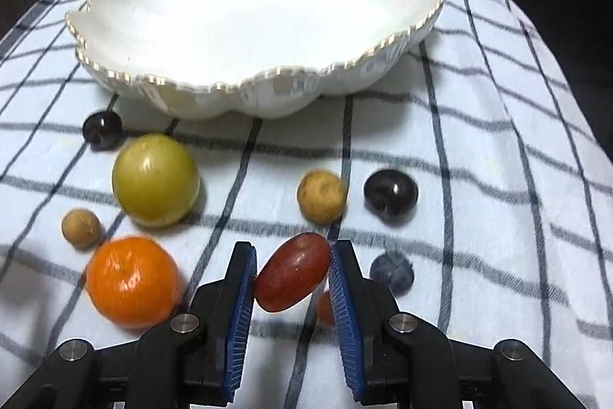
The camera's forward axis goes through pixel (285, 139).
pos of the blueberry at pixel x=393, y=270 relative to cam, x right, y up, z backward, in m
(0.046, -0.055, -0.162)
